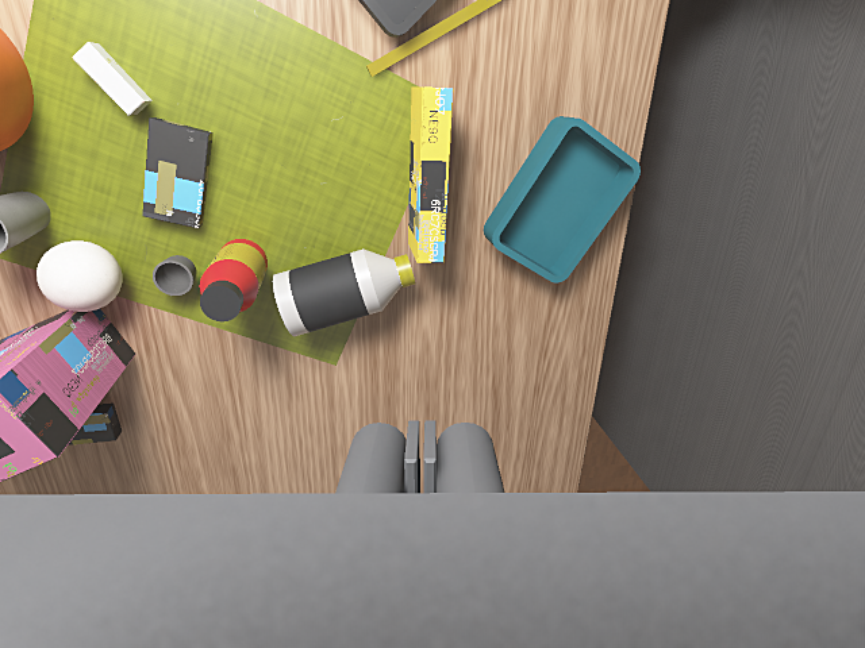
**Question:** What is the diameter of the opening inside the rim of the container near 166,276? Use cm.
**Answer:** 3.0

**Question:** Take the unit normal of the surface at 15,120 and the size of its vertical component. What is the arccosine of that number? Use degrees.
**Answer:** 86

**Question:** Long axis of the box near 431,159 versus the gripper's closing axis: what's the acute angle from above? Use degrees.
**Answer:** 87

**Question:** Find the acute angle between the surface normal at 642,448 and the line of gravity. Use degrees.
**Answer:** 90

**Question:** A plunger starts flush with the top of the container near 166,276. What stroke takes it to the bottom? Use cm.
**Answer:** 1.9

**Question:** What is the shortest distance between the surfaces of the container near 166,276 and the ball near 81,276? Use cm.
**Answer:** 2.4

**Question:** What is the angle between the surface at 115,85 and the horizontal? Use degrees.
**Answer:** 1

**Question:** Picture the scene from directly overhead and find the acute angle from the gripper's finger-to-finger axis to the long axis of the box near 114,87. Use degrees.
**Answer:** 54

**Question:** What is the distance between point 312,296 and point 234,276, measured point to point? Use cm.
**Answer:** 7.1

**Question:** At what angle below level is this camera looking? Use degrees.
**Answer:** 63

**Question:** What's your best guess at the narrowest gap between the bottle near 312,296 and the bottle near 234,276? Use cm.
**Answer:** 0.8

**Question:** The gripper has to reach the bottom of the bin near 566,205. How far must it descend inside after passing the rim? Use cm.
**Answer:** 2.7

